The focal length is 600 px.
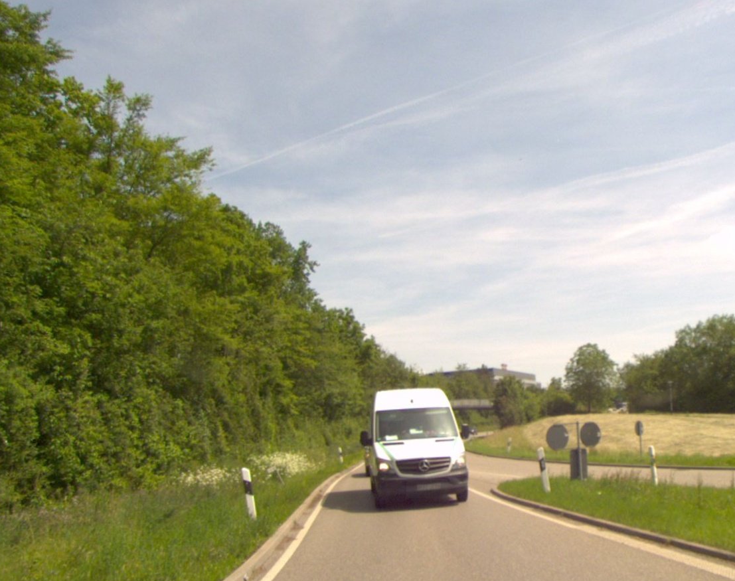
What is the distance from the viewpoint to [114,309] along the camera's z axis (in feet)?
60.0

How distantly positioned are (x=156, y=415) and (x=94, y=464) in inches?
140

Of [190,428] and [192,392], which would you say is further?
[192,392]

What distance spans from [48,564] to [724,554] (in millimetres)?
7622

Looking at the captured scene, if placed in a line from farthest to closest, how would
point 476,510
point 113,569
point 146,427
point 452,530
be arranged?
1. point 146,427
2. point 476,510
3. point 452,530
4. point 113,569

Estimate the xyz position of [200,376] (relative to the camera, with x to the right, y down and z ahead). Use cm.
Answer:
(-595, 340, 2437)

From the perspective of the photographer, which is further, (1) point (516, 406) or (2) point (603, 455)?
(1) point (516, 406)

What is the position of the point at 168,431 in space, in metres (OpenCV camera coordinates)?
(-6.19, 4.66, 20.85)

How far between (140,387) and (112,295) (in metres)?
3.30

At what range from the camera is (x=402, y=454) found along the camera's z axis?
11906 mm

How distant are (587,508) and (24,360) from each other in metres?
12.5

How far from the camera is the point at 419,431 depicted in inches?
551

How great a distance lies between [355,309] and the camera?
72.3 meters

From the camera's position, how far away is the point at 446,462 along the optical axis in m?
11.6

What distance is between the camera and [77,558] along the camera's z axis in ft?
24.4

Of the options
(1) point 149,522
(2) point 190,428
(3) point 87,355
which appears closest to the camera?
(1) point 149,522

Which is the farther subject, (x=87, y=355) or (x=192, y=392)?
(x=192, y=392)

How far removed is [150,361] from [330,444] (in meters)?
32.2

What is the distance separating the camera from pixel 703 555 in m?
5.62

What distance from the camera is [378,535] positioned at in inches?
369

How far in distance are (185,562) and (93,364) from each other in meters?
10.8

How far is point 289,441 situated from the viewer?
36.4 meters

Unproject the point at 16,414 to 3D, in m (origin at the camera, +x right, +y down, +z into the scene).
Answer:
(-6.77, 2.63, 13.55)
